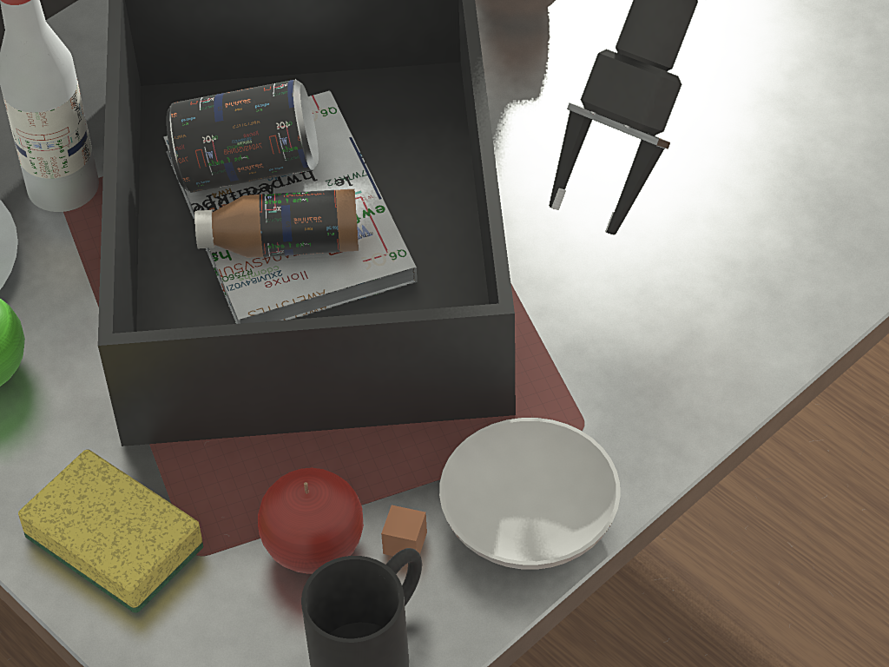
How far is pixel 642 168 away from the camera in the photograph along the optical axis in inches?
63.85

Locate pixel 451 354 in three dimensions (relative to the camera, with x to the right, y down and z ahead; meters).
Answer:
(0.005, 0.016, 1.622)

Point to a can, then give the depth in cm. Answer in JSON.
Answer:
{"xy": [242, 136], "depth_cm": 175.4}

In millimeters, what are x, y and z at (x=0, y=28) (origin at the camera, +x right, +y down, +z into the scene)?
(-420, -289, 2092)

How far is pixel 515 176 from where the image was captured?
1.845 metres

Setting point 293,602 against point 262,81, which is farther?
point 262,81

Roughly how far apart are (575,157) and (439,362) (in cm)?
19.0

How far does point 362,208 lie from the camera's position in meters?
1.796

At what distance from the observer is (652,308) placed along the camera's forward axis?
1.748 m

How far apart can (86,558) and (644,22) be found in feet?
1.836

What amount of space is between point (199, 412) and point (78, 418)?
0.107m

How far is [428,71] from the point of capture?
1924 millimetres

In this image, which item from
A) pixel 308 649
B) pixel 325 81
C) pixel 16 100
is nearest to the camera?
pixel 308 649

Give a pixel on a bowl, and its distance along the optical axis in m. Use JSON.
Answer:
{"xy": [530, 492], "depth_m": 1.632}

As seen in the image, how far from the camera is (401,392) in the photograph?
165.2 cm

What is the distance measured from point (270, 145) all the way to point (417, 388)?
24.8cm

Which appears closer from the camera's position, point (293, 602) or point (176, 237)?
point (293, 602)

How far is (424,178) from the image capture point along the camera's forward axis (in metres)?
1.842

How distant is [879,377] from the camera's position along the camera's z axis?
8.225 feet
